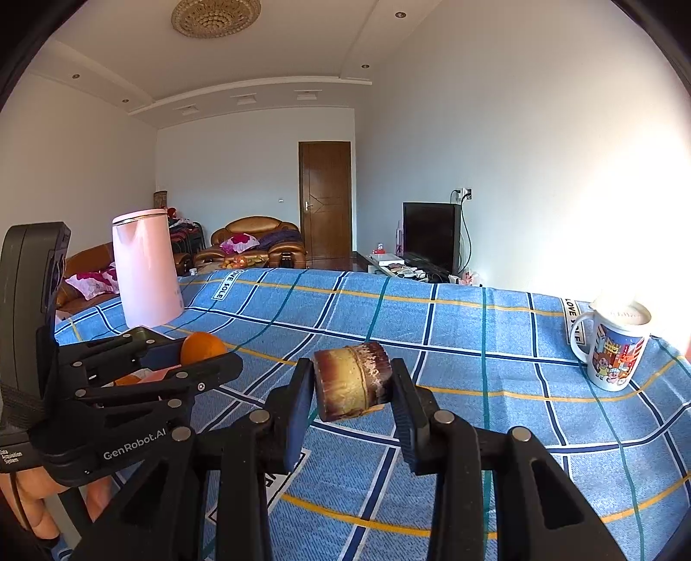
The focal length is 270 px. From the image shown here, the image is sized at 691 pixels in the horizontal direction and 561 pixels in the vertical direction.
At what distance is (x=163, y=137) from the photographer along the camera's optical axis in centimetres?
313.8

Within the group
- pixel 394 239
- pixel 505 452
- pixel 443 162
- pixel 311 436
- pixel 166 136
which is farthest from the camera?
pixel 166 136

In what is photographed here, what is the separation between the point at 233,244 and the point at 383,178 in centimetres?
212.9

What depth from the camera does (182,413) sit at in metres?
0.086

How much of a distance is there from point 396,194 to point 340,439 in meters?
2.798

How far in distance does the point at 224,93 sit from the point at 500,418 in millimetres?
4339

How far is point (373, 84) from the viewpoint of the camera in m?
2.777

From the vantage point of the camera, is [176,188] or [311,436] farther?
[176,188]

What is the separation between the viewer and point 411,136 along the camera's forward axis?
2.116 m

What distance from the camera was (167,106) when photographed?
244.9 cm

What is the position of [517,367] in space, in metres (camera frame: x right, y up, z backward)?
(0.208, -0.086, -0.272)

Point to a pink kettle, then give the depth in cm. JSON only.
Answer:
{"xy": [147, 268], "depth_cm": 37.4}

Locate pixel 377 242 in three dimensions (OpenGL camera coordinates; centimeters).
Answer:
(38.4, 73.1, -350.6)

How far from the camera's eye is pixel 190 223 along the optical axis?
140.02 inches

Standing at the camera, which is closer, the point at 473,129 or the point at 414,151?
the point at 473,129

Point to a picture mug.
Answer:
(616, 345)

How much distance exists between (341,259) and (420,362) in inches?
170.14

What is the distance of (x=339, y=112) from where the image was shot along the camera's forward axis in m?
3.782

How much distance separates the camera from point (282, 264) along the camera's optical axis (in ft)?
10.765
